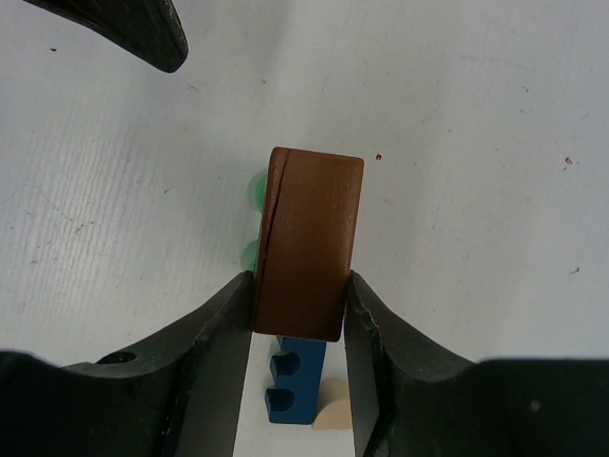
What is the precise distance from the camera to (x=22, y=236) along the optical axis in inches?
10.05

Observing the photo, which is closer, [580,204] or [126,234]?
[126,234]

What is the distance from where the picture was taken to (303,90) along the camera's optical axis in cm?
27.9

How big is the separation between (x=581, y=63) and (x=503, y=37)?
0.238ft

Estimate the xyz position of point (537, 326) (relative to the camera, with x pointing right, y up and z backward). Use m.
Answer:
(0.194, -0.081, -0.335)

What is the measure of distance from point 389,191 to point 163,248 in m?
0.160

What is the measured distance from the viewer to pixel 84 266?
0.865ft

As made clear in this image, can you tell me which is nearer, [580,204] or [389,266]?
[389,266]

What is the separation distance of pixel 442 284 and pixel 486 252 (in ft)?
0.145

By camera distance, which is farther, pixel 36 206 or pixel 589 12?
pixel 589 12

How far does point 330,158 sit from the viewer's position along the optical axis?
12.9cm

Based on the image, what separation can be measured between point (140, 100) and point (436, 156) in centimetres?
20.5

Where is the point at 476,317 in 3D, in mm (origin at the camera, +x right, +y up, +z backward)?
(136, -71, -323)

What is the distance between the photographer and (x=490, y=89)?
305 mm

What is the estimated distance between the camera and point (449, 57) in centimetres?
29.7

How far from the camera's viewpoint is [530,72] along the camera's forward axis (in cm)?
31.0

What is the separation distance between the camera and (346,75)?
284 millimetres

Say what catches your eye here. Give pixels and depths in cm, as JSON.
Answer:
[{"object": "brown brick", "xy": [308, 246], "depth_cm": 13.0}, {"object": "blue block", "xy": [296, 383], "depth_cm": 26.7}]
